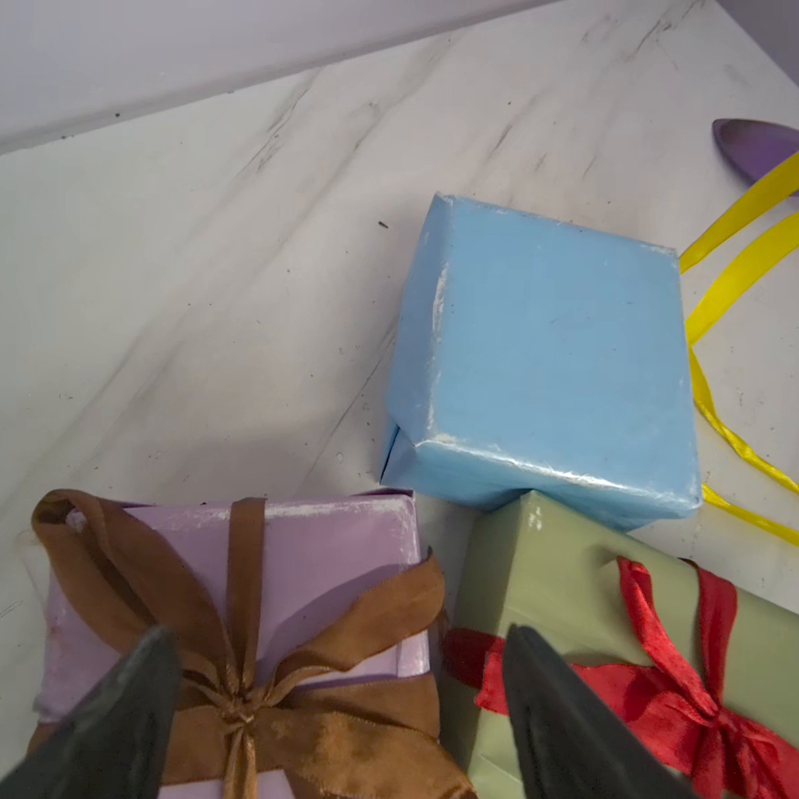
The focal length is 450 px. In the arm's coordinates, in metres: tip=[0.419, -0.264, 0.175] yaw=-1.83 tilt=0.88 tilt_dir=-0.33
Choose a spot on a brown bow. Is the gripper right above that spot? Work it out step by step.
Brown bow: at (348, 739)
Where the gripper would land: (331, 633)
Offset right in the picture: about 0.006 m
Offset up in the picture: about -0.030 m
Picture right, in the arm's axes = (cos(yaw), sin(yaw)) = (cos(-1.83), sin(-1.83)) = (-0.256, -0.967)
Picture up, in the arm's axes = (-sin(yaw), cos(yaw)) = (0.967, -0.256)
Move = offset right * picture right + offset up * picture up = 0.006 * (-0.256, -0.967) + (-0.030) * (0.967, -0.256) = (-0.031, 0.002) m
Goal = tip + move = (0.419, -0.264) + (-0.031, 0.002) = (0.388, -0.262) m
Length of the move = sqrt((-0.031)^2 + 0.002^2) = 0.031 m
Lined up (within 0.02 m)? 0.031 >= 0.02, so no
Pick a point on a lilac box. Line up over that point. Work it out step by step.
Lilac box: at (343, 543)
Where the gripper would land: (331, 633)
Offset right in the picture: about 0.005 m
Offset up in the picture: about 0.029 m
Picture right, in the arm's axes = (cos(yaw), sin(yaw)) = (cos(-1.83), sin(-1.83)) = (-0.256, -0.967)
Picture up, in the arm's axes = (-sin(yaw), cos(yaw)) = (0.967, -0.256)
Move = offset right * picture right + offset up * picture up = 0.005 * (-0.256, -0.967) + 0.029 * (0.967, -0.256) = (0.027, -0.012) m
Goal = tip + move = (0.419, -0.264) + (0.027, -0.012) = (0.446, -0.276) m
Length of the move = sqrt(0.027^2 + (-0.012)^2) = 0.030 m
Already lined up (within 0.02 m)? 0.030 >= 0.02, so no
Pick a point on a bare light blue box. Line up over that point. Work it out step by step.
Bare light blue box: at (540, 370)
Where the gripper would land: (331, 633)
Offset right in the picture: about 0.094 m
Offset up in the picture: about 0.101 m
Picture right, in the arm's axes = (cos(yaw), sin(yaw)) = (cos(-1.83), sin(-1.83)) = (-0.256, -0.967)
Picture up, in the arm's axes = (-sin(yaw), cos(yaw)) = (0.967, -0.256)
Move = offset right * picture right + offset up * picture up = 0.094 * (-0.256, -0.967) + 0.101 * (0.967, -0.256) = (0.074, -0.117) m
Goal = tip + move = (0.419, -0.264) + (0.074, -0.117) = (0.493, -0.381) m
Length of the move = sqrt(0.074^2 + (-0.117)^2) = 0.138 m
Already lined up (within 0.02 m)? 0.138 >= 0.02, so no
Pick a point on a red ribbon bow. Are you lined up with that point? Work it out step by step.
Red ribbon bow: at (701, 739)
Where the gripper would land: (331, 633)
Offset right in the picture: about 0.145 m
Offset up in the picture: about -0.036 m
Picture right, in the arm's axes = (cos(yaw), sin(yaw)) = (cos(-1.83), sin(-1.83)) = (-0.256, -0.967)
Picture up, in the arm's axes = (-sin(yaw), cos(yaw)) = (0.967, -0.256)
Move = offset right * picture right + offset up * picture up = 0.145 * (-0.256, -0.967) + (-0.036) * (0.967, -0.256) = (-0.072, -0.131) m
Goal = tip + move = (0.419, -0.264) + (-0.072, -0.131) = (0.347, -0.395) m
Length of the move = sqrt((-0.072)^2 + (-0.131)^2) = 0.149 m
Lined up (within 0.02 m)? 0.149 >= 0.02, so no
